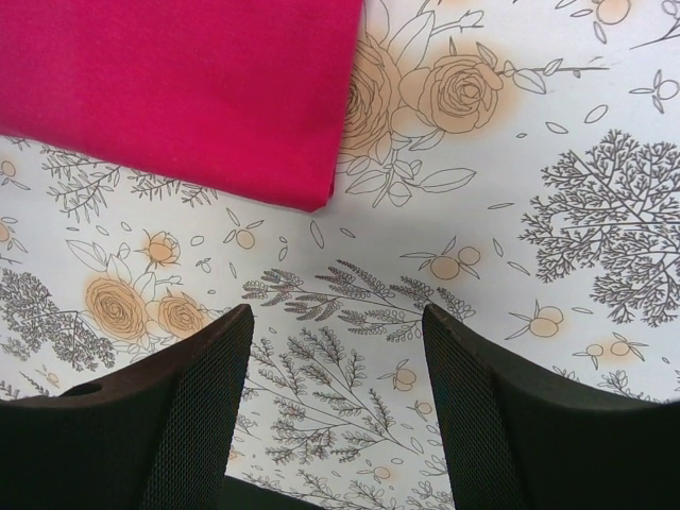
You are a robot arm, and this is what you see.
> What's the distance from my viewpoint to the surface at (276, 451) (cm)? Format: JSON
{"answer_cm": 24.4}
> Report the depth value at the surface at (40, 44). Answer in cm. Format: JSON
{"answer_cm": 15.8}
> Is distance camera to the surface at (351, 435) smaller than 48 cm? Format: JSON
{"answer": true}
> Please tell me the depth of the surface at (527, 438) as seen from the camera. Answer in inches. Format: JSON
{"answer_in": 2.6}
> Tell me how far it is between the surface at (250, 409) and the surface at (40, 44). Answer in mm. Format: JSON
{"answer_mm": 195}
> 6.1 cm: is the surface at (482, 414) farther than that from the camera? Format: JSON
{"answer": true}
